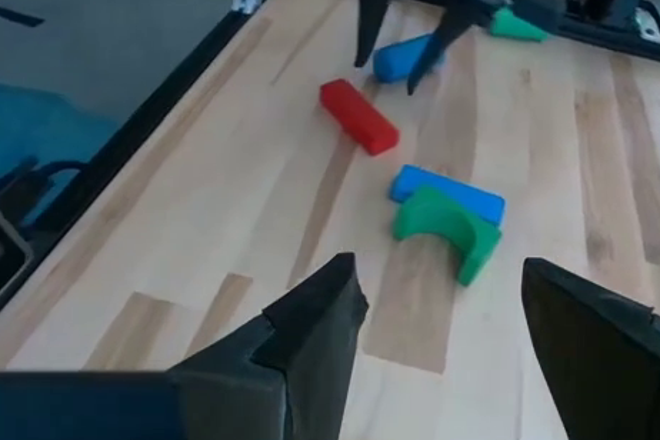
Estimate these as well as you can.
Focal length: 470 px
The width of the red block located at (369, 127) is 1.1 in.
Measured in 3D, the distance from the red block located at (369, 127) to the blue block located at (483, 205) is 4.1 in.
